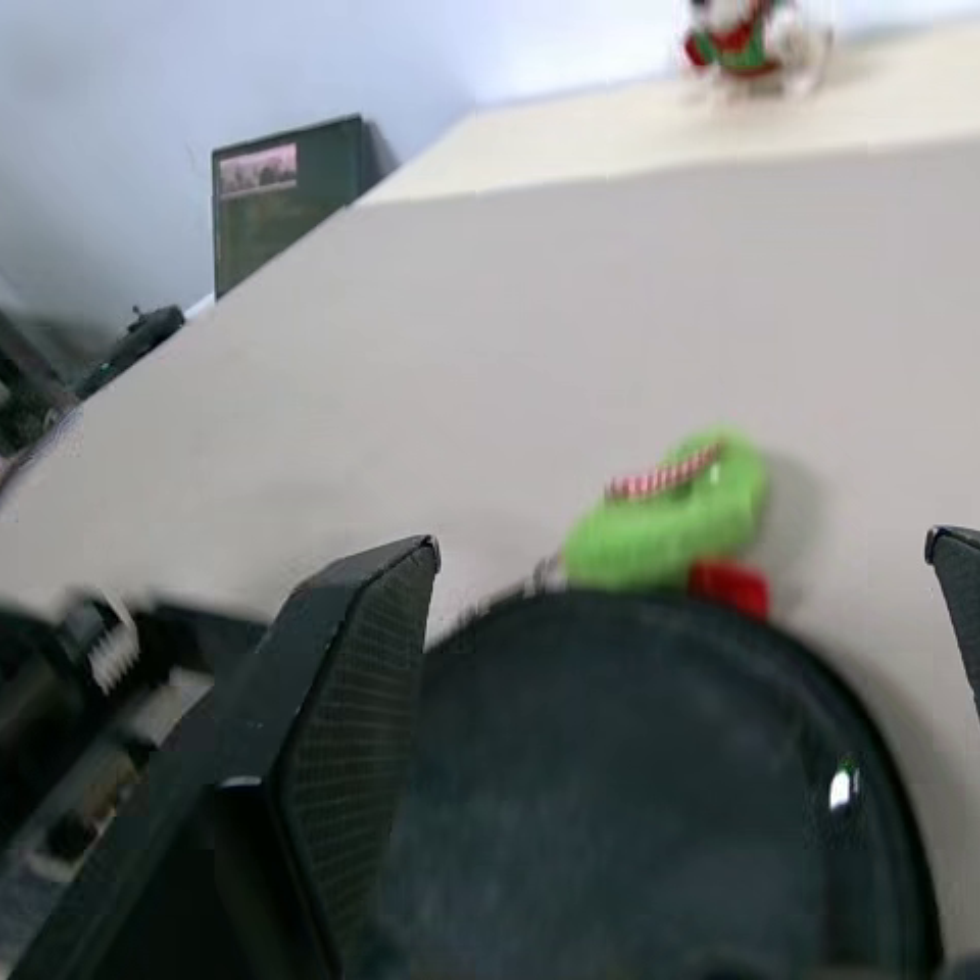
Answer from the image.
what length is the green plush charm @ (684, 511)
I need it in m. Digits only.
0.071
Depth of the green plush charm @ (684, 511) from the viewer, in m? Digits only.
0.247
